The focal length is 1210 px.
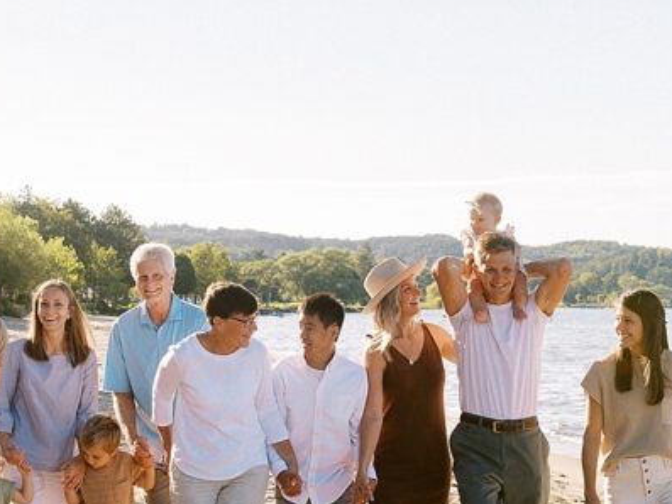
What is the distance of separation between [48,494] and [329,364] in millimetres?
1543

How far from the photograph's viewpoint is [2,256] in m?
53.9

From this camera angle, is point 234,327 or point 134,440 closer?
point 234,327

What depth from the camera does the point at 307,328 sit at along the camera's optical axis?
19.1ft

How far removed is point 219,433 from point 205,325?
1.01 m

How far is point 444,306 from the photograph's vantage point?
6099 mm

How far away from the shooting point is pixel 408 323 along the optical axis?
19.1 feet

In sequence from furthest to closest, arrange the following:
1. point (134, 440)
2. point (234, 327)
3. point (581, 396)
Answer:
point (581, 396) → point (134, 440) → point (234, 327)

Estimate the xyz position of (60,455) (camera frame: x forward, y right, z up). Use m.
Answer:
(5.96, -1.37, -1.01)

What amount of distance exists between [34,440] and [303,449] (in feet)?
4.39

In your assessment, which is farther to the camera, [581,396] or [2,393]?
[581,396]

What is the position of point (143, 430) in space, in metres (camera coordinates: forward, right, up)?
(6.49, -1.04, -0.96)

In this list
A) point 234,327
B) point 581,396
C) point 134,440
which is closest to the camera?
point 234,327

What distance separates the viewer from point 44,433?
19.5 feet

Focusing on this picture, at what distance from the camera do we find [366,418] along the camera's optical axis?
576 cm

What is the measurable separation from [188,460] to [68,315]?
105cm

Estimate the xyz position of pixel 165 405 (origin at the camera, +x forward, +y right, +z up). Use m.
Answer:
(5.50, -0.78, -0.70)

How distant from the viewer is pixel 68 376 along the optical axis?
19.6ft

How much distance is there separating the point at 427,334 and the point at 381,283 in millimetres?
352

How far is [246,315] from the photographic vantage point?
5.31 m

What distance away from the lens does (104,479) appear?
19.5ft

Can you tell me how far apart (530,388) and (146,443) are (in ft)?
6.77
